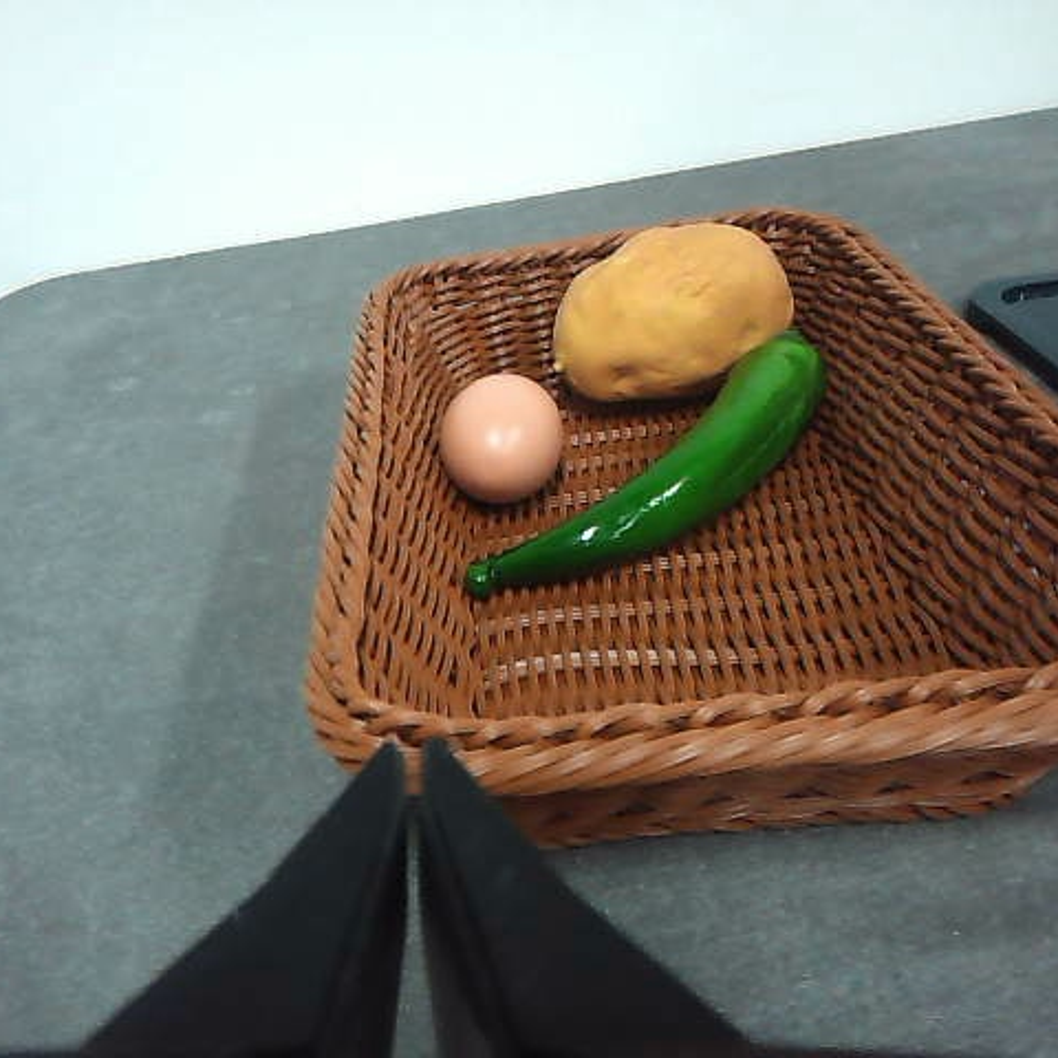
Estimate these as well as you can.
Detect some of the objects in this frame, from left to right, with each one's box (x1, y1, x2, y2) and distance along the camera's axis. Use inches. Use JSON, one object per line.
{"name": "brown egg", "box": [439, 373, 564, 503], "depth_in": 13.3}
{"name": "green cucumber", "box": [465, 331, 824, 600], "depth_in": 13.4}
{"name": "yellow potato", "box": [553, 223, 794, 401], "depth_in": 14.2}

